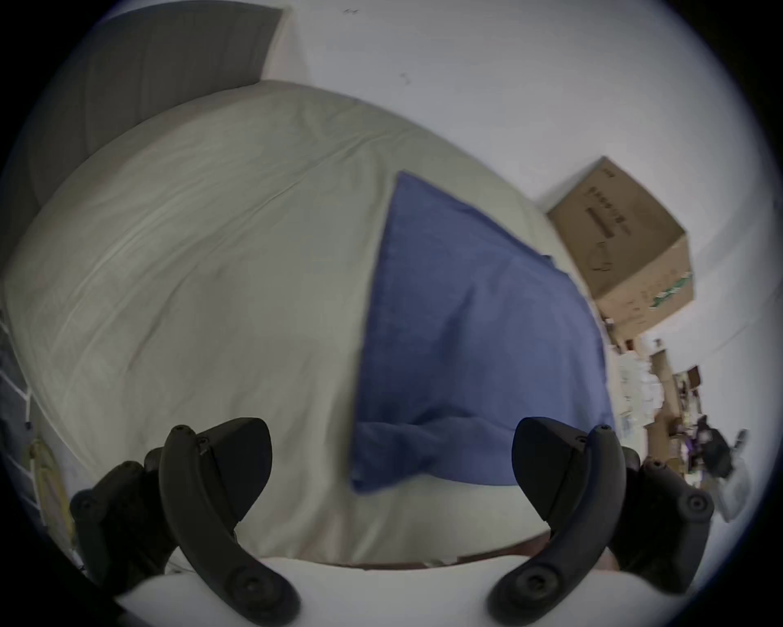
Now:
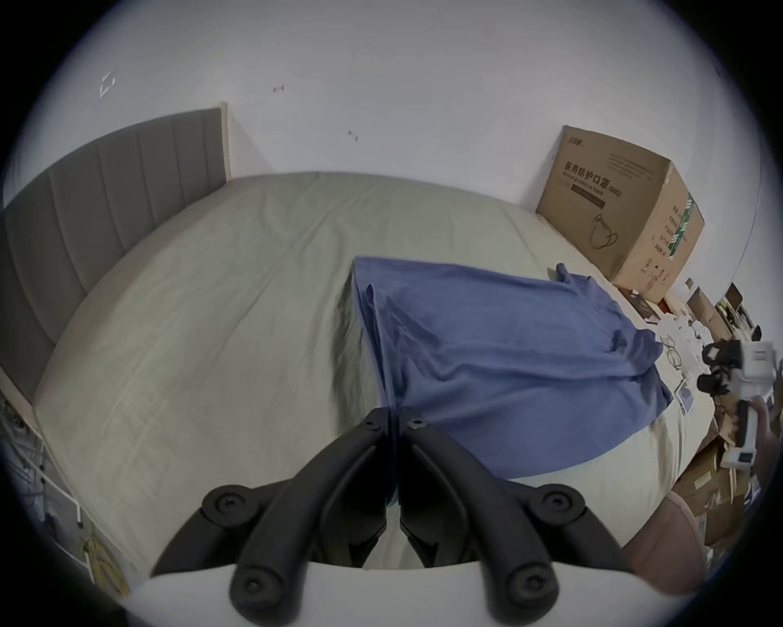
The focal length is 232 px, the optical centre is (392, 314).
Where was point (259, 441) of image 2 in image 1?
[276, 320]
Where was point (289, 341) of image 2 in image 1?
[323, 231]
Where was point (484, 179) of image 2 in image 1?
[511, 167]
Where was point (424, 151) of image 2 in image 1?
[467, 119]
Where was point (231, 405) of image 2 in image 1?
[247, 277]
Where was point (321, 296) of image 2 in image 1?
[358, 203]
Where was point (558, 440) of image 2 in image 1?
[537, 396]
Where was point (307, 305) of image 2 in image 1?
[344, 206]
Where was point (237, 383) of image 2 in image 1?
[259, 256]
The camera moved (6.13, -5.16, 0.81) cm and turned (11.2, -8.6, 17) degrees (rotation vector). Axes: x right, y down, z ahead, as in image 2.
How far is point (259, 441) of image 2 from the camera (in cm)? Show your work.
Match in image 1: (276, 320)
Lens distortion: too large to triangulate
Depth by eye ≈ 16.3 cm
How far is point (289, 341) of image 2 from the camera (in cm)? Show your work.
Match in image 1: (323, 231)
Lens distortion: small
With the camera's turn undone = (323, 231) rotated by (-11.2, 8.6, -17) degrees = (348, 298)
Shift in x = 348 - 289 = 59 px
Pixels from centre = 348 - 392 = -44 px
Depth = (focal length × move right - pixels from centre × move ahead) / shift = (232 × 6.13 - (-44) × 0.81) / 59 = (1422.16 - (-35.64)) / 59 = 1457.8 / 59 = 24.7 cm
